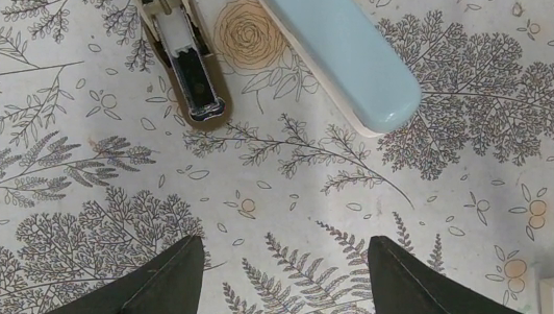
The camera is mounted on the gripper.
How far is the spot at (262, 138) from me, looking through this camera?
0.248 m from the camera.
Range to the spot at (316, 269)?
The camera is 0.249 m from the spot at (316, 269).
Find the distance between the spot at (350, 310) and the camera.
Looks like 0.250 m.
Guess how far the spot at (364, 281) is from the lens.
It's 0.249 m away.
does the spot at (22, 260) exceed 0.5 m in distance from the camera
Reply YES or NO.
NO
Please compare the spot at (283, 150) and the spot at (343, 93) and say which is nearer to the camera.
The spot at (343, 93) is nearer.
